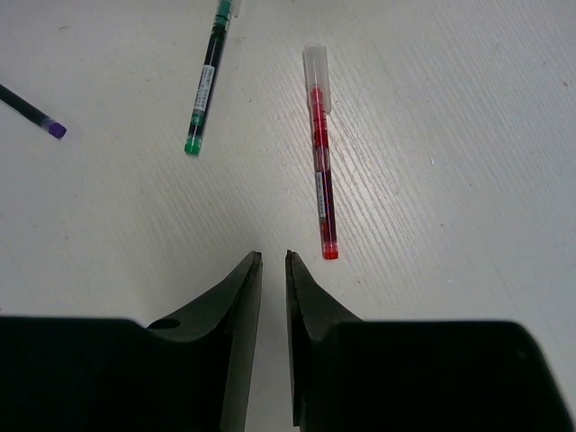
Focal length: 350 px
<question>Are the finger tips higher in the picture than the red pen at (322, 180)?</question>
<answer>no</answer>
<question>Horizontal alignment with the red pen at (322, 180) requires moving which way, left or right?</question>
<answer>right</answer>
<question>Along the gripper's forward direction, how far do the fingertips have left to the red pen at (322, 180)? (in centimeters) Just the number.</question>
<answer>8.8</answer>
